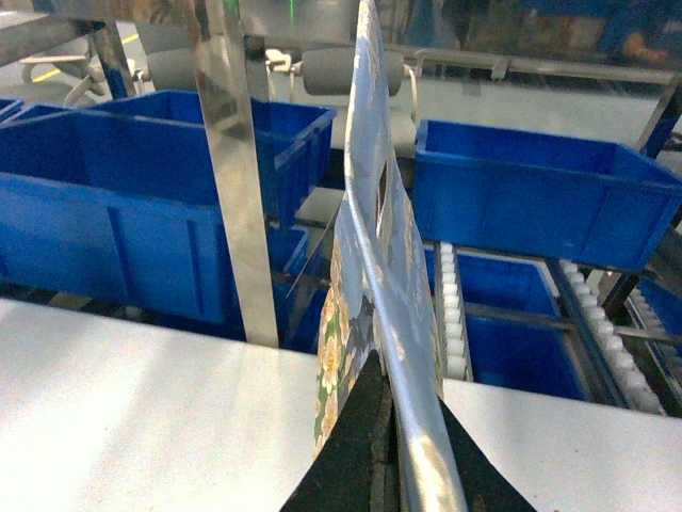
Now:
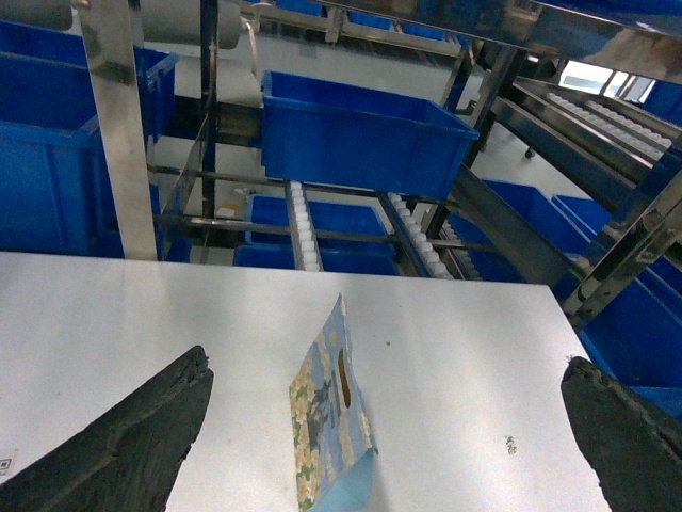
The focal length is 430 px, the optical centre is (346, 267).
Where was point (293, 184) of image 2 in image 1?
[444, 246]
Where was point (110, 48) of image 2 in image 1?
[230, 135]
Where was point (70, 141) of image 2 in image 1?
[209, 218]
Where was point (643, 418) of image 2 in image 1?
on the gripper
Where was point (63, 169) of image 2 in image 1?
[200, 244]
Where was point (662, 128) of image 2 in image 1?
out of view
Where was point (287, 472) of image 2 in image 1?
out of view
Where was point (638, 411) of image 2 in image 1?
on the gripper
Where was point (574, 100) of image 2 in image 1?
out of view
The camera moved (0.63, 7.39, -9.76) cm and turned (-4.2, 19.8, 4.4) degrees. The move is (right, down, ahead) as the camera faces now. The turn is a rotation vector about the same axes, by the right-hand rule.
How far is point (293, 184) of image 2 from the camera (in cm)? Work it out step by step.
Match in image 1: (444, 246)
Lens distortion: small
Without the rotation = (444, 246) rotated by (4.2, -19.8, -4.4) degrees = (291, 213)
Disparity in y = 213 - 184 = 29 px
Pixels from centre = 213 - 267 = -54 px
Depth = (focal length · move down - pixels from centre · move ahead) / disparity = (430 · 7.39 - (-54) · (-9.76)) / 29 = (3177.7 - 527.04) / 29 = 2650.66 / 29 = 91.4 cm
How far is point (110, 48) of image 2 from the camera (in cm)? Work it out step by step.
Match in image 1: (230, 135)
Lens distortion: small
Without the rotation = (230, 135) rotated by (4.2, -19.8, -4.4) degrees = (25, 89)
Disparity in x = 25 - 110 = -85 px
Pixels from centre = 25 - 346 = -321 px
Depth = (focal length · move right - pixels from centre · move ahead) / disparity = (430 · 0.63 - (-321) · (-9.76)) / (-85) = (270.9 - 3132.96) / (-85) = -2862.06 / (-85) = 33.7 cm
